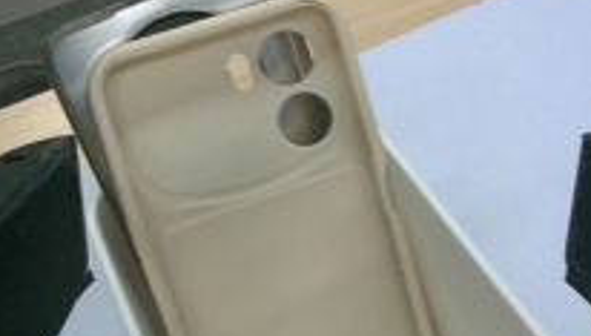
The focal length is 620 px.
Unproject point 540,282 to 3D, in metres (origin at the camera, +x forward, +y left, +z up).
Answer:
(0.279, -0.107, -0.050)

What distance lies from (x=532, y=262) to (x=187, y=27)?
0.19m

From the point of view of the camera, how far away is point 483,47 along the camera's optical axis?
372 millimetres

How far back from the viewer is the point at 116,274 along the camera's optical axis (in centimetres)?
18.2

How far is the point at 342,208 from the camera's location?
0.693 ft

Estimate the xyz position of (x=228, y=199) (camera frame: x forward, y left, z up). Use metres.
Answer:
(0.205, 0.022, -0.010)

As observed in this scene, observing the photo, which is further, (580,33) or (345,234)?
(580,33)

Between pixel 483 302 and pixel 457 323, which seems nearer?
pixel 483 302

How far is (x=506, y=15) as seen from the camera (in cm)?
38.8

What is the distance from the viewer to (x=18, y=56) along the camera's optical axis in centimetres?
145.2

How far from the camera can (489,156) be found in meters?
0.32

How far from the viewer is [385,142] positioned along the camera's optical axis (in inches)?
7.93

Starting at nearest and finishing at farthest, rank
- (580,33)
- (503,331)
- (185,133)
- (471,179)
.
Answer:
(503,331), (185,133), (471,179), (580,33)

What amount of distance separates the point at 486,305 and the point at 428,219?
0.03 m

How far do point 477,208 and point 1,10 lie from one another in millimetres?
1583

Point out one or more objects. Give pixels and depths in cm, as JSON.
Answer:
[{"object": "grey case", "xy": [101, 50], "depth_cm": 18.6}, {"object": "beige case", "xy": [288, 282], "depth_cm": 21.3}]

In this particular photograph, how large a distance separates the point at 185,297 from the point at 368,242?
6.4 centimetres

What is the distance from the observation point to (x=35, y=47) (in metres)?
1.47
